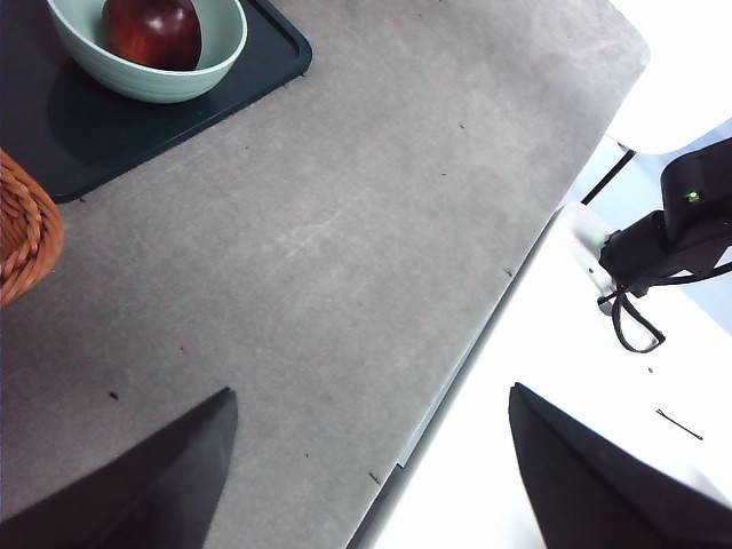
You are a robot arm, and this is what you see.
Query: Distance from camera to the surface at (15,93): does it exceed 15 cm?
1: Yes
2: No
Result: 1: Yes
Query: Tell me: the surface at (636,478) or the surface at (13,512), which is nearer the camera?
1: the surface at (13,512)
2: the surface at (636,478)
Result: 2: the surface at (636,478)
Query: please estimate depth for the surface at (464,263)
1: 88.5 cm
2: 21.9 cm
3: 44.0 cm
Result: 3: 44.0 cm
